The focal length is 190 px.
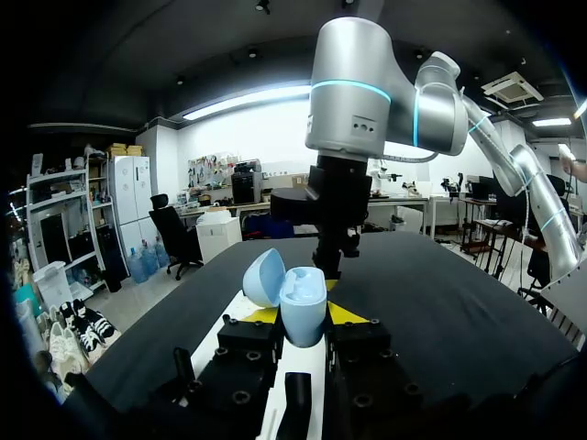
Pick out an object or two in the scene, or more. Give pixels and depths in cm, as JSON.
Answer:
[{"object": "light-blue earbud case", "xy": [303, 300], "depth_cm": 9.8}]

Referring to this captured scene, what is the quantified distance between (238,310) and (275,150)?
3.088 metres

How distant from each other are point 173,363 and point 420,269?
0.479m

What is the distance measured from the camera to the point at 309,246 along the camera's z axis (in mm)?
599

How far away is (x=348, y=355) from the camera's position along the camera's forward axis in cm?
6.7

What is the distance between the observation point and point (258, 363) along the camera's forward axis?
0.063 meters

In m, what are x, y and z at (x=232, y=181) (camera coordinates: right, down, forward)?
(-1.086, -0.730, 2.621)

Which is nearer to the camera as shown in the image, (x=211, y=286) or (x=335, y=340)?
(x=335, y=340)

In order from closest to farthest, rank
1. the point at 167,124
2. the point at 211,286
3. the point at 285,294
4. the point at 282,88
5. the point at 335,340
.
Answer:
the point at 335,340 → the point at 285,294 → the point at 211,286 → the point at 282,88 → the point at 167,124

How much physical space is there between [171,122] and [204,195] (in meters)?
1.826

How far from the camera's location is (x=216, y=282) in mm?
388

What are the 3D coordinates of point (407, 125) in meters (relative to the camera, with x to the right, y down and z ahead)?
(0.120, -0.127, 0.184)

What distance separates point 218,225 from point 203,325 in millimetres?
1999

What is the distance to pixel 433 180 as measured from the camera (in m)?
2.717

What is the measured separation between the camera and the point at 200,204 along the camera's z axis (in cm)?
305.3

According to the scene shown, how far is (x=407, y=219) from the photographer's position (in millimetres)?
2685

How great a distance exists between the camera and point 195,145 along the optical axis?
3.044 meters

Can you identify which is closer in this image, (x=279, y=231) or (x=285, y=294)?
(x=285, y=294)
